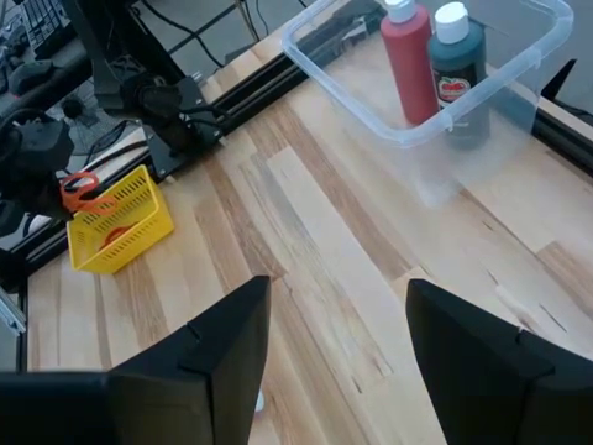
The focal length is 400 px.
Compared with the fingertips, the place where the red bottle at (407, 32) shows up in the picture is higher.
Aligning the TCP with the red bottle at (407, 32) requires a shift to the right.
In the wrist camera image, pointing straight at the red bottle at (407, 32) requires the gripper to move up.
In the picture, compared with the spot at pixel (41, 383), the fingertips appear higher.
